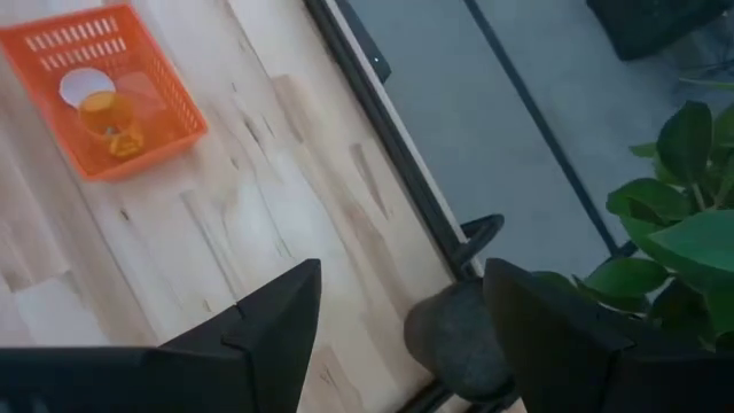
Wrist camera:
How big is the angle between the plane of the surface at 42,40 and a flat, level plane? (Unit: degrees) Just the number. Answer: 77
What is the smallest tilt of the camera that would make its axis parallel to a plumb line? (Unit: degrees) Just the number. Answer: 26
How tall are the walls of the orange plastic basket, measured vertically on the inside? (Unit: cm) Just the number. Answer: 5.5
